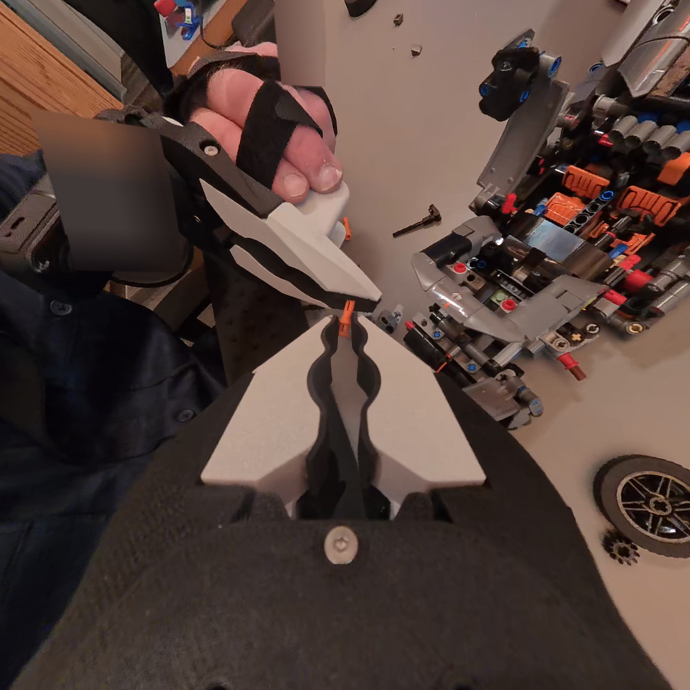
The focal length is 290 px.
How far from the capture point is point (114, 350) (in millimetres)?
271

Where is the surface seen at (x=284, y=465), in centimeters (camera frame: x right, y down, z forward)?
(-1.4, 2.7, 6.6)

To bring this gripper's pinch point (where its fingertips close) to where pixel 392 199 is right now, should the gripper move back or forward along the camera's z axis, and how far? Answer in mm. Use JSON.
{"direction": "forward", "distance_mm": 114}

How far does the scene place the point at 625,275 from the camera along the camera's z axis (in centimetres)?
14.4

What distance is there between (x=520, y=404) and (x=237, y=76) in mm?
225

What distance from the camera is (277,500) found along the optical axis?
0.06m

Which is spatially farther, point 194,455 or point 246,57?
point 246,57

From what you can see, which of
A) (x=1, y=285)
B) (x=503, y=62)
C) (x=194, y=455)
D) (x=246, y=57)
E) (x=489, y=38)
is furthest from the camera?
(x=489, y=38)

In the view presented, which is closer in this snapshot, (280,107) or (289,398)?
(289,398)

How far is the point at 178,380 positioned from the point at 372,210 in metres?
0.25

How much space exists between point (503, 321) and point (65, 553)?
29.8 centimetres

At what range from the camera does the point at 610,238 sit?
5.78 inches

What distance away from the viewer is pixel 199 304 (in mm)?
519

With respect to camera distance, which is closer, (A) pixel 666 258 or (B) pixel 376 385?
(B) pixel 376 385

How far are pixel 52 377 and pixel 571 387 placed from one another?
0.37 metres

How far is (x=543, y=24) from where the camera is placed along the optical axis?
0.772ft

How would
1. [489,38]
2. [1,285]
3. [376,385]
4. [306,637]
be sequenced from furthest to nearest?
1. [489,38]
2. [1,285]
3. [376,385]
4. [306,637]

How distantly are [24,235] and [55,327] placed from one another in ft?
0.47

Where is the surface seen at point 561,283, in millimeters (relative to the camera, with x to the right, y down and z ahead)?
(100, -28, 134)

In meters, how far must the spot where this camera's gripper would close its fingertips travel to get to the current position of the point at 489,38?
0.30

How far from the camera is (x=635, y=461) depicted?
14.3 cm

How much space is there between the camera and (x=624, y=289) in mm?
155

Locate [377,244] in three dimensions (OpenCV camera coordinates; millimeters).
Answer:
(30, -92, 263)

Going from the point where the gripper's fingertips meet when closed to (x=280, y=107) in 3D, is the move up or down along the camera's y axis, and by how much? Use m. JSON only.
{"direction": "up", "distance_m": 0.096}

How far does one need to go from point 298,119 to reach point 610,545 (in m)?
0.26

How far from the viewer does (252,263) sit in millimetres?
178

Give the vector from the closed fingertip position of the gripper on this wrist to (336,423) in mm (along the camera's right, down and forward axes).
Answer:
(-7, 77, 79)
